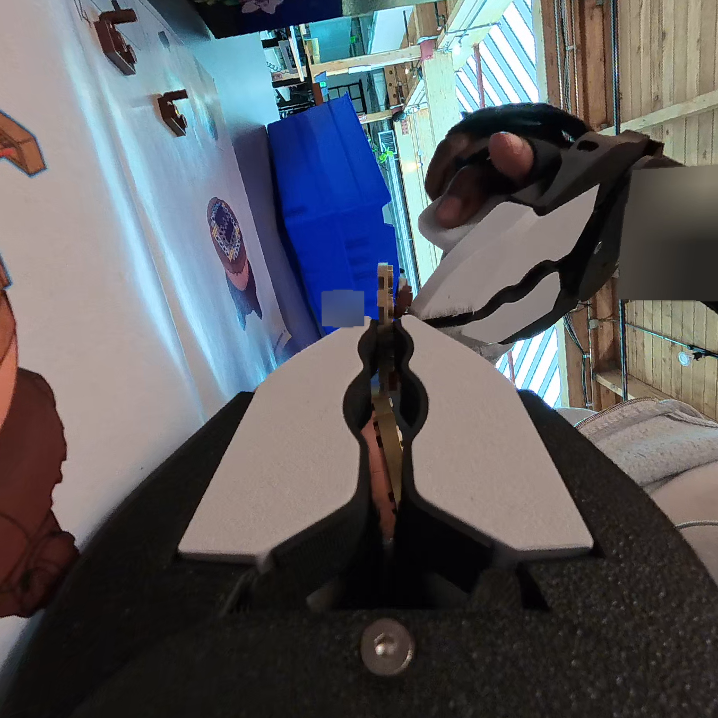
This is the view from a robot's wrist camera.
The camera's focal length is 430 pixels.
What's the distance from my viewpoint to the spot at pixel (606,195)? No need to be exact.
The spot at pixel (606,195) has a depth from the camera of 168 millimetres.
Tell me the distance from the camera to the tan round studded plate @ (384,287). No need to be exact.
The depth of the tan round studded plate @ (384,287) is 136 millimetres.
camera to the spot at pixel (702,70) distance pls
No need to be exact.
The spot at pixel (702,70) is at a depth of 2827 millimetres.
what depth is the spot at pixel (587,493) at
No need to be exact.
Relative to the camera, the spot at pixel (587,493) sits at a depth of 70 millimetres.
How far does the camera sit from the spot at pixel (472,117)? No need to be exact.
Along the camera's viewing axis, the spot at pixel (472,117) is 202 millimetres out.
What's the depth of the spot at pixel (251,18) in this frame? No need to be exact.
The spot at pixel (251,18) lies at roughly 282 millimetres from the camera.
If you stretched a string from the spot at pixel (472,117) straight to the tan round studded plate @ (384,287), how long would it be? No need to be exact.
The spot at pixel (472,117) and the tan round studded plate @ (384,287) sit about 125 millimetres from each other.
